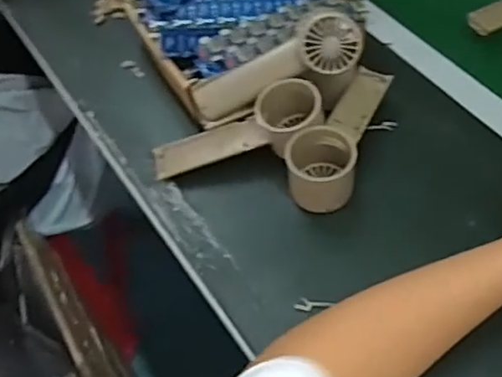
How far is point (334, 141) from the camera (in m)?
0.513
